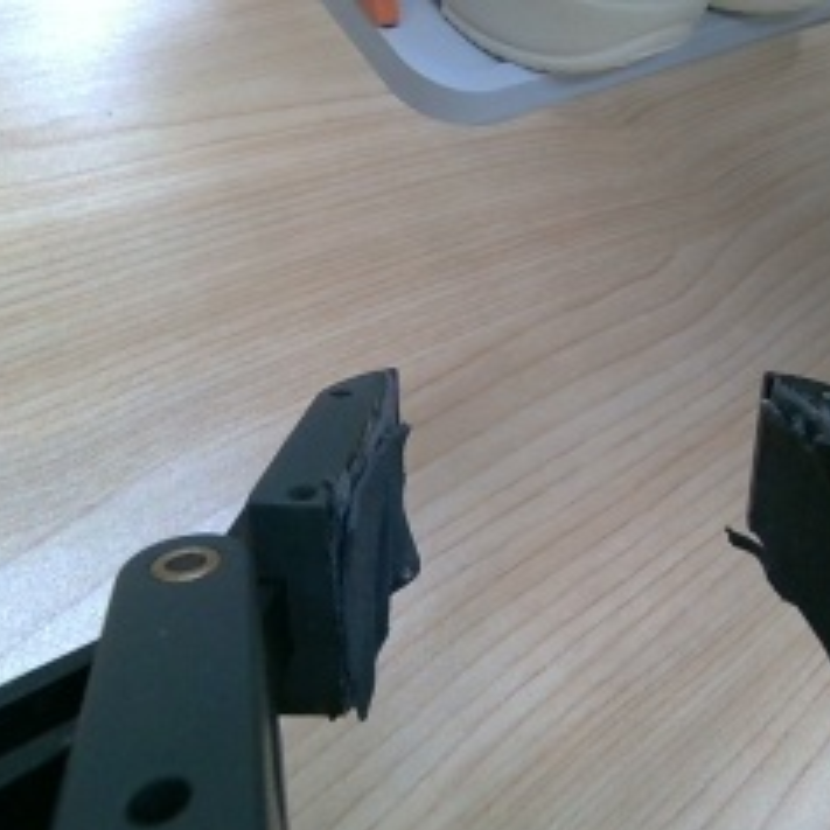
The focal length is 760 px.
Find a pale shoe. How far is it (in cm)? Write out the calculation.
Pixel: (562, 36)
Edges: (467, 36), (688, 36)
Span in the image = 688 − 467 = 221 px
Physical span ≈ 6.6 cm
Depth = focal length × physical span ÷ span in the image = 760 × 6.6 ÷ 221 = 22.7 cm
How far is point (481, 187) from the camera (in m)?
0.215
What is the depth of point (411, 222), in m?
0.202
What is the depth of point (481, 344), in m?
0.190
